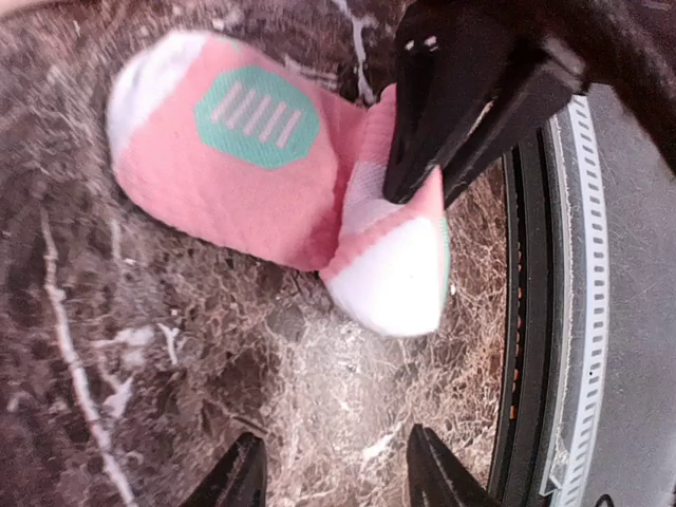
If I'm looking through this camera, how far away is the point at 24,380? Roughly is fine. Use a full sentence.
The camera is separated from the point at 24,380 by 11cm.

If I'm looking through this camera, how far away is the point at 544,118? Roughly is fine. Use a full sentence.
The camera is separated from the point at 544,118 by 11cm.

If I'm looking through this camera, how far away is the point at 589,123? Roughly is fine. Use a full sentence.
The camera is separated from the point at 589,123 by 24cm.

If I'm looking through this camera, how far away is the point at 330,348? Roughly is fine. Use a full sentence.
The camera is separated from the point at 330,348 by 16cm.

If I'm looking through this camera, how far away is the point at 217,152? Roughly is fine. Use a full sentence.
The camera is separated from the point at 217,152 by 14cm.

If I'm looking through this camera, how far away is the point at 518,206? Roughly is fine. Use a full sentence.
The camera is separated from the point at 518,206 by 21cm.

